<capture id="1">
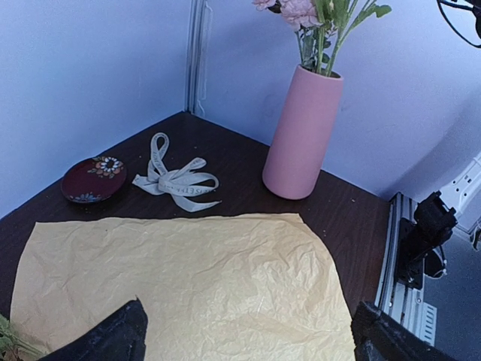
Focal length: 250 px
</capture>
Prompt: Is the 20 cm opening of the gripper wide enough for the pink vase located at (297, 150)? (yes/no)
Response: Yes

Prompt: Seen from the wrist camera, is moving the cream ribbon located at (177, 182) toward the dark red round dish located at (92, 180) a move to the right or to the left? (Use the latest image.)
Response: Left

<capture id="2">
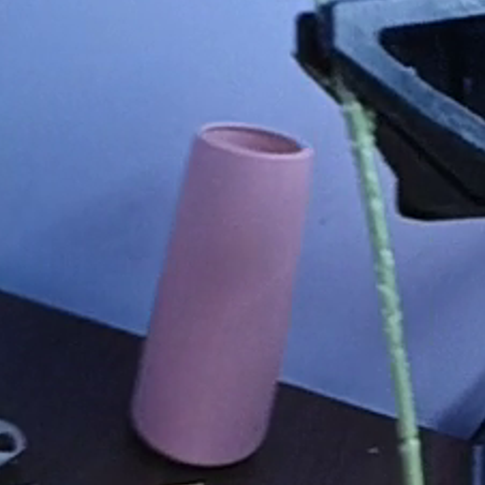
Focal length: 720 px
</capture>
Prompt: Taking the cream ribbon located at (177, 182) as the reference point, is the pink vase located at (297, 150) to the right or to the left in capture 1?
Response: Right

